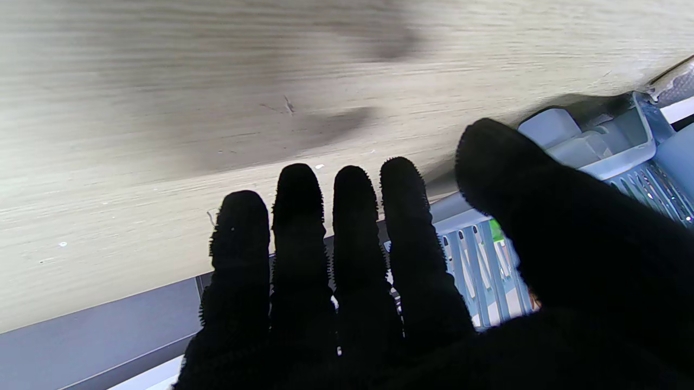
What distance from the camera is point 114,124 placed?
9.5cm

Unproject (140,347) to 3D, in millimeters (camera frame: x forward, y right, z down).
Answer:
(470, -338, 248)

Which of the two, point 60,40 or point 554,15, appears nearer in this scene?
point 60,40

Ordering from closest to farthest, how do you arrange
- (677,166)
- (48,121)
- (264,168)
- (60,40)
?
(60,40) → (48,121) → (264,168) → (677,166)

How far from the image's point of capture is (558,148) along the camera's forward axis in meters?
0.226

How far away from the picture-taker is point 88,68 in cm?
7.4

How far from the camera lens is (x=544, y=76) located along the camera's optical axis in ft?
0.576

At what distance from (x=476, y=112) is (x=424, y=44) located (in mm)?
102

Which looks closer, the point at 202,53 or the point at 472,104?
the point at 202,53

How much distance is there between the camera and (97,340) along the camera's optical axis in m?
0.449

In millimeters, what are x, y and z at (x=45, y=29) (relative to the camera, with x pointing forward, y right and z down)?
(61, -65, -35)

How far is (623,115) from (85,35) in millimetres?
404

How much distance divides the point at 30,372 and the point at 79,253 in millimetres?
422

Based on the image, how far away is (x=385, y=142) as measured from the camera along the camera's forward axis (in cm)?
19.2

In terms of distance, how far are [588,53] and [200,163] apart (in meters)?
0.216

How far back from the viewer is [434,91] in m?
0.148

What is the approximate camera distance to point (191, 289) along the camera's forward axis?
20.37 inches

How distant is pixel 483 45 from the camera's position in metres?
0.124

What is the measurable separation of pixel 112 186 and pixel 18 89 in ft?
0.217

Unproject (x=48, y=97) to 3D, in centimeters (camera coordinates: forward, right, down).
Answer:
(7.7, -8.0, -2.5)

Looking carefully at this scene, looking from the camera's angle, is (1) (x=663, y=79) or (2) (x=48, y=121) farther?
(1) (x=663, y=79)

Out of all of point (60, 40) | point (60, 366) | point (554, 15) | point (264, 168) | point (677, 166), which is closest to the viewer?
point (60, 40)

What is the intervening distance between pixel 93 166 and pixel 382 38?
11.7 centimetres
